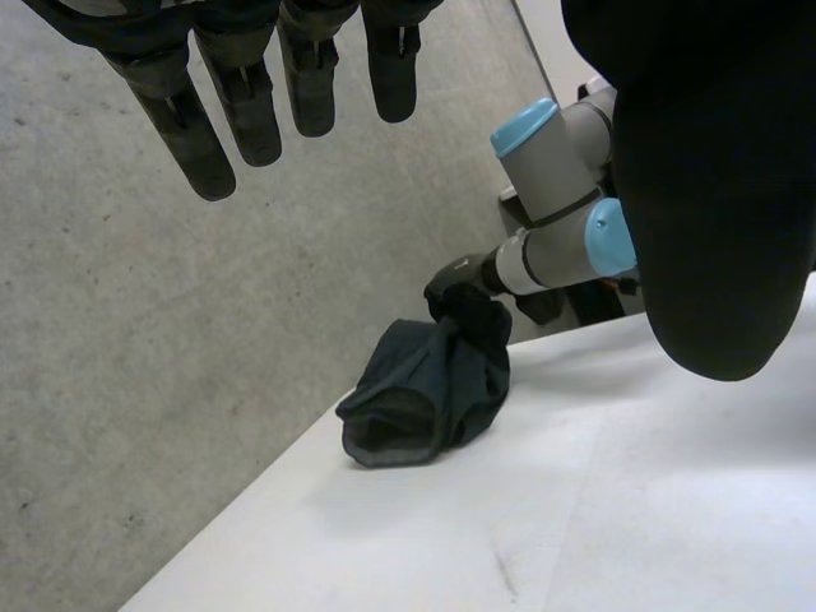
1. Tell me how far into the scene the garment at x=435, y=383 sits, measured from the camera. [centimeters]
Roughly 56.3 cm.
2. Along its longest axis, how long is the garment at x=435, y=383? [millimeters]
I'd guess 239 mm.
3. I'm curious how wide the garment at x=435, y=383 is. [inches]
Somewhere near 6.7 in.
